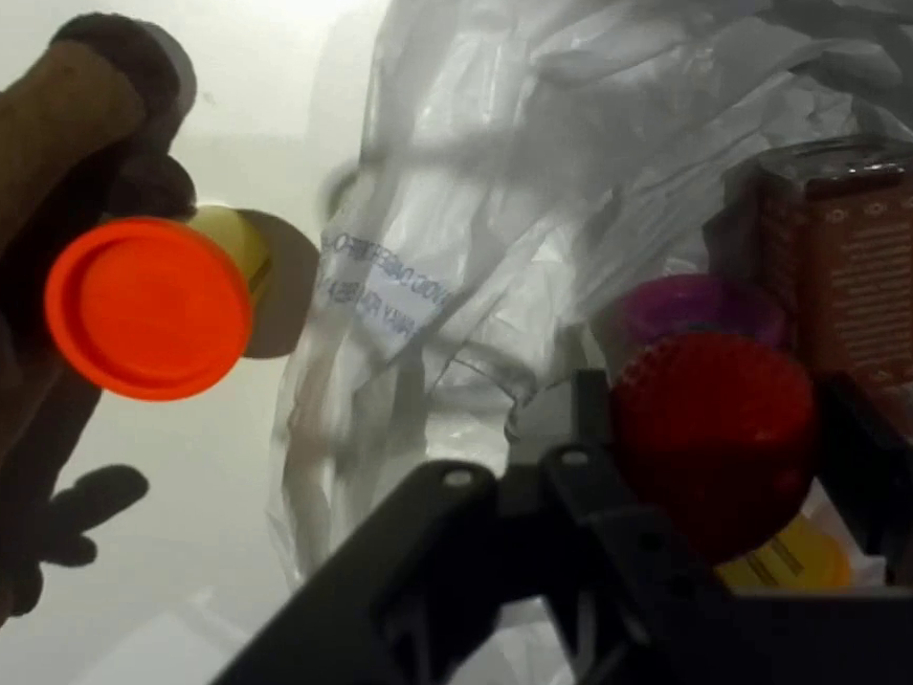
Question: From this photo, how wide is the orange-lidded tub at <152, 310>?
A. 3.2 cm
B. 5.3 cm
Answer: B

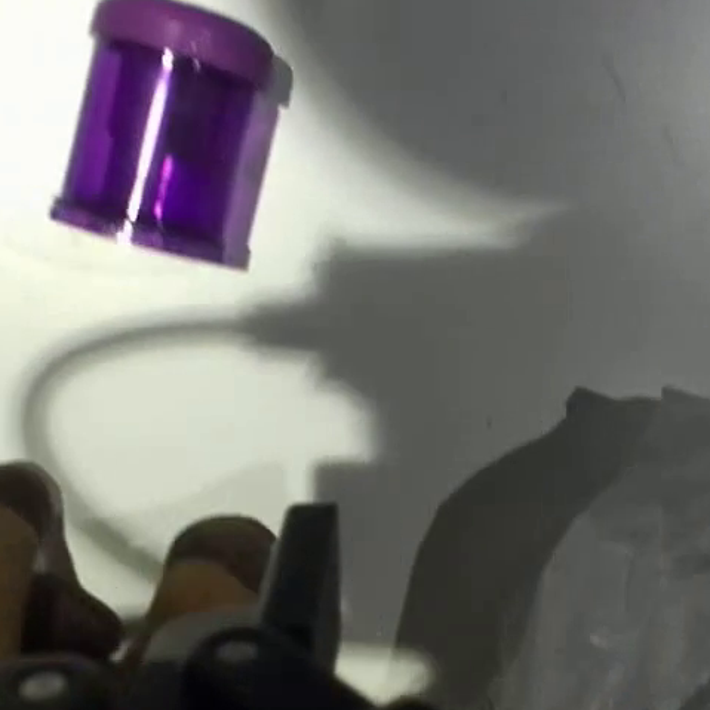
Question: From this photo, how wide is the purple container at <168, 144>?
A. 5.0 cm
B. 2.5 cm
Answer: A

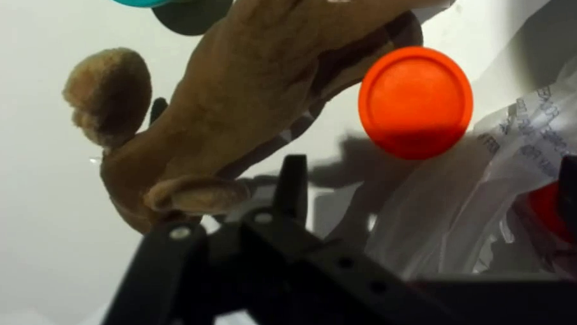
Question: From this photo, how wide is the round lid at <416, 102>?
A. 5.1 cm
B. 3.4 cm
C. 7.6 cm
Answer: A

